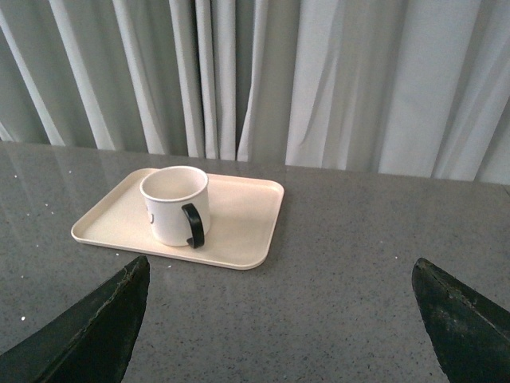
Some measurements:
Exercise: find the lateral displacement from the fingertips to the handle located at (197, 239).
Roughly 8.6 cm to the left.
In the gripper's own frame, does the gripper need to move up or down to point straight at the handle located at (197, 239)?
It's down.
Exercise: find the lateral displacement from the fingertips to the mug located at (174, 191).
Roughly 13.5 cm to the left.
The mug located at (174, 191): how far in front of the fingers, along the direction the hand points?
35.4 cm along the approach axis.
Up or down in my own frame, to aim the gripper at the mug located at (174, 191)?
The gripper should go down.
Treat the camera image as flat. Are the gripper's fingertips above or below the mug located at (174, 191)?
The gripper's fingertips appear below the mug located at (174, 191) in the camera image.
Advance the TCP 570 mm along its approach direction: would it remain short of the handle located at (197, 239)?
No.
